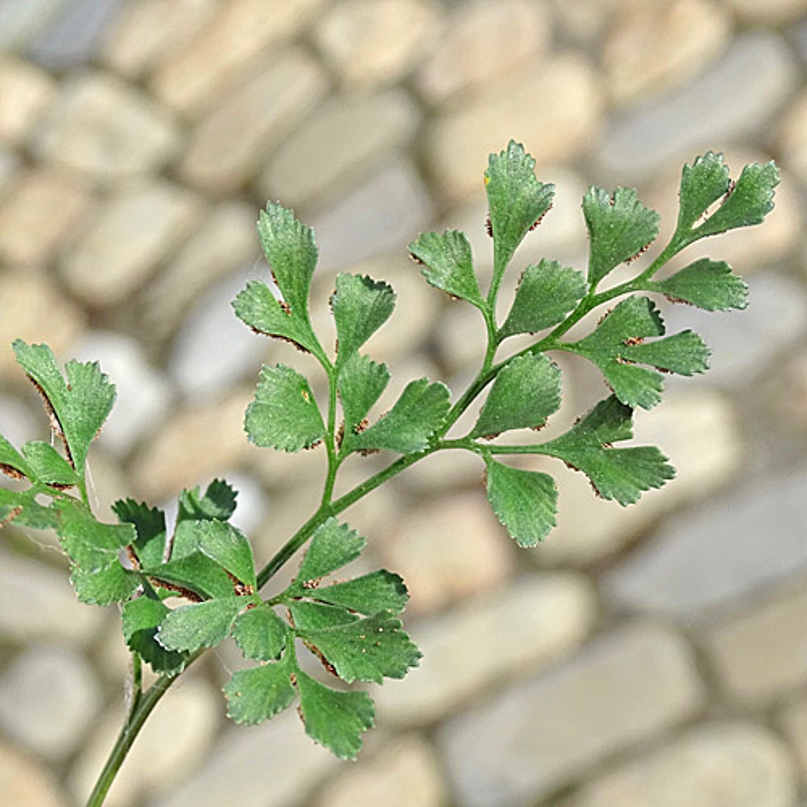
In this image, the depth of the green leaflet located at column 514, row 202 is roughly 5 inches.
The camera sees point column 229, row 570 at a depth of 5 inches.
The depth at point column 100, row 560 is 5 inches.
